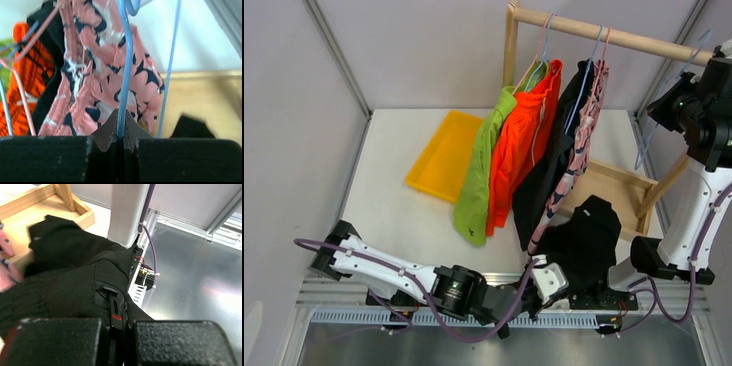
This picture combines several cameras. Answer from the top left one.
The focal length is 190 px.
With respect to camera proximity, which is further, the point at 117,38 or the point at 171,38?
the point at 171,38

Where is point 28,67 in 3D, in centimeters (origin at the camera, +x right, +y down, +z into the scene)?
(-17.2, -4.3, 34.6)

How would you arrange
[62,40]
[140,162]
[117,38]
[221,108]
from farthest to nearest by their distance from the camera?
[221,108] → [117,38] → [62,40] → [140,162]

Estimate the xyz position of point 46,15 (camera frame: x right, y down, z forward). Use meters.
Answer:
(-0.111, -0.111, 0.275)

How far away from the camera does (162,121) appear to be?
0.588 m

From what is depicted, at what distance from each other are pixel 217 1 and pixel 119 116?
0.681m

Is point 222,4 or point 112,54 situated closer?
point 112,54

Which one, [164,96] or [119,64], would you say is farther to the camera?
[164,96]

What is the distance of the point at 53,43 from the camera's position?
288 mm

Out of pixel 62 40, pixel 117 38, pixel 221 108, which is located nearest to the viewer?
pixel 62 40

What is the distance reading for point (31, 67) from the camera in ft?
1.152

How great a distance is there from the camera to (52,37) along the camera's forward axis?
0.284 meters

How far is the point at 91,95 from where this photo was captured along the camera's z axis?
0.988ft

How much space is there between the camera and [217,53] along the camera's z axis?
1.888ft

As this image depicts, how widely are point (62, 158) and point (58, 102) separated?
24.3 cm

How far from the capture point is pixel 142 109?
516 millimetres

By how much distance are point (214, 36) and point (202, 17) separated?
0.081 meters

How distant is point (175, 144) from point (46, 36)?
292 millimetres

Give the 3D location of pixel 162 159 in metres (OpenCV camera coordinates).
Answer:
(0.007, 0.012, 0.035)

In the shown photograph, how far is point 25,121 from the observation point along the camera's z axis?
0.339m

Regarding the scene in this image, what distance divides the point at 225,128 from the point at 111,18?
1.378 feet

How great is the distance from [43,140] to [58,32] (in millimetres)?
283

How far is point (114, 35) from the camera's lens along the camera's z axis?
1.243 ft
